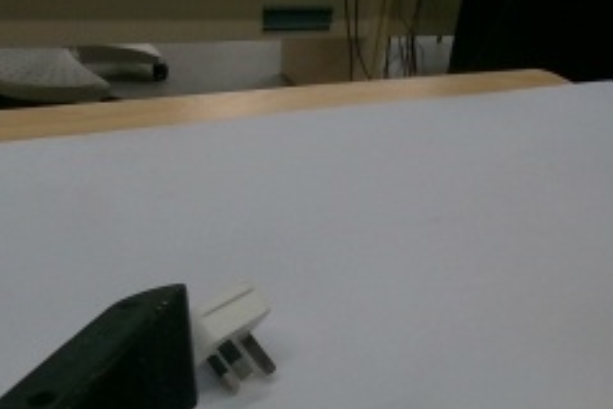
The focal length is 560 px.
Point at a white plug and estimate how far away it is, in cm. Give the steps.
Pixel: (231, 351)
Edge pixels: (214, 301), (252, 371)
Size in pixels = sqrt((252 - 214)^2 + (371 - 301)^2) = 80 px
True size ≈ 3.2 cm
Distance = focal length * true size / size in pixels = 560 * 3.2 / 80 = 22.4 cm
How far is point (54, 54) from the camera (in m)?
1.723
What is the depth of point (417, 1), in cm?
169.5
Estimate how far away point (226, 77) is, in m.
2.015
